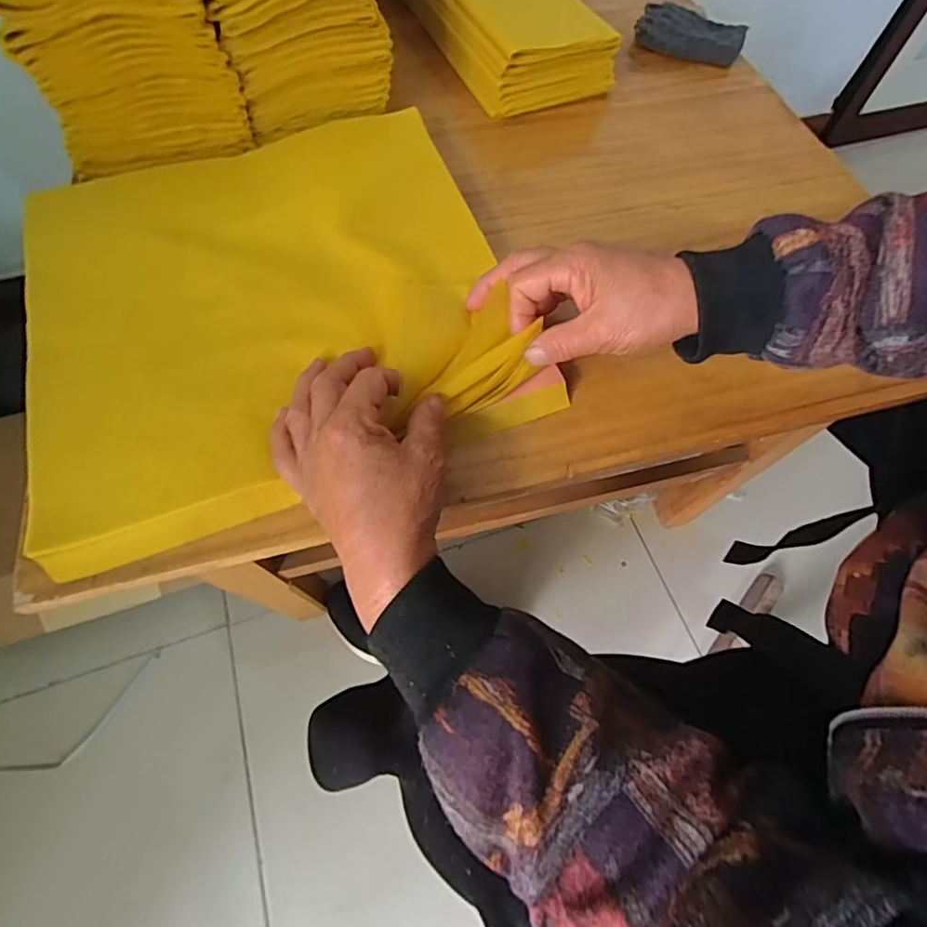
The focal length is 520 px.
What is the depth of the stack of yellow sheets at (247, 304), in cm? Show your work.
Opposite edges: (414, 110), (53, 580)
Actual size ≈ 42.0 cm
Apparent size = √((414 - 53)² + (580 - 110)²) = 593 px
Distance from the camera = focal length · actual size / apparent size = 520 · 42.0 / 593 = 36.8 cm
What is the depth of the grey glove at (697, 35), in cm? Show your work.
Opposite edges: (636, 21), (741, 53)
Actual size ≈ 11.7 cm
Apparent size = √((741 - 636)² + (53 - 21)²) = 110 px
Distance from the camera = focal length · actual size / apparent size = 520 · 11.7 / 110 = 55.3 cm
